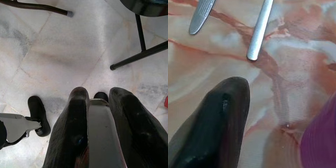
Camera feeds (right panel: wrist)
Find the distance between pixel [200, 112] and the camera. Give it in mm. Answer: 76
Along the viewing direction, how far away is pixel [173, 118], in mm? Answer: 162
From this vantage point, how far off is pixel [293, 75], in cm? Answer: 18.7
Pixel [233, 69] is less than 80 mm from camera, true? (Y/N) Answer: N.
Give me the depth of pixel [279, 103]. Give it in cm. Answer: 17.7
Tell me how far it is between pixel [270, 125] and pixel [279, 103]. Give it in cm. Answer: 1.8
